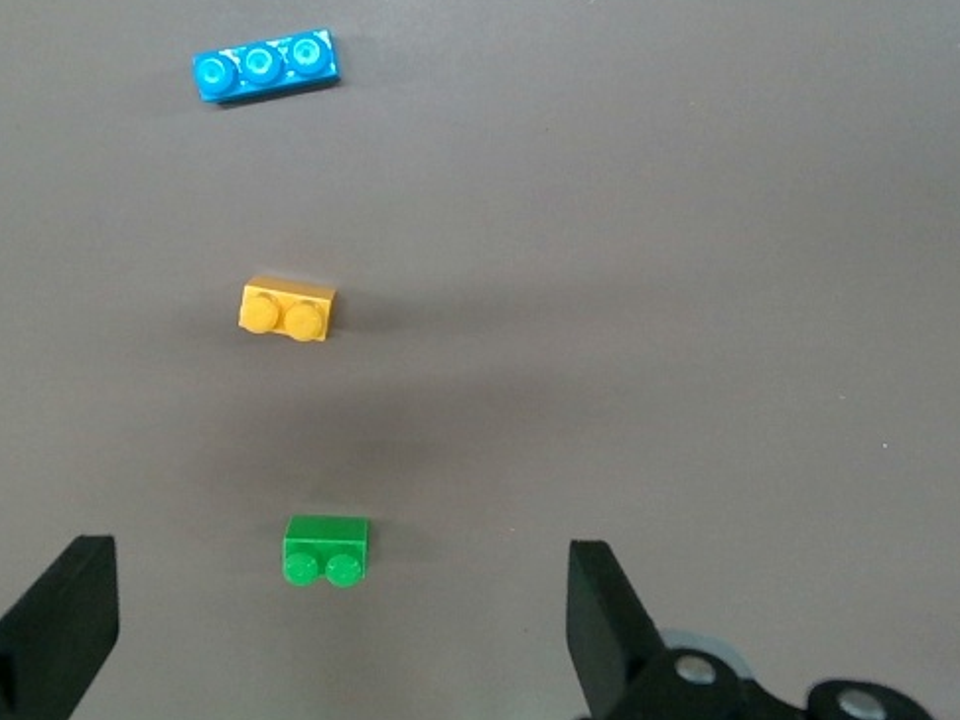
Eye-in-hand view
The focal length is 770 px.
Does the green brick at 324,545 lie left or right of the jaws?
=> Left.
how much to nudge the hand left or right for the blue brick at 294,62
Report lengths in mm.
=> Around 56 millimeters to the left.
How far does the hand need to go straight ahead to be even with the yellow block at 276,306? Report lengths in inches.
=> 14.9 inches.
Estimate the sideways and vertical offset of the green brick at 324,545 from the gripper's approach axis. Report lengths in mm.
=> In the tool frame, pointing the fingers straight at the green brick at 324,545 calls for a shift of 44 millimeters to the left and 186 millimeters down.
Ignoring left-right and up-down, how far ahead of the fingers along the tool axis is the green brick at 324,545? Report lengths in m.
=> Estimated 0.402 meters.
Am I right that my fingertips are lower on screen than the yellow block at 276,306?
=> Yes.
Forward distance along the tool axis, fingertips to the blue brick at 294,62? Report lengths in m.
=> Still 0.358 meters.
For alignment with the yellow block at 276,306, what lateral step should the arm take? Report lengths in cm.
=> 7.3 centimeters to the left to line up with the yellow block at 276,306.
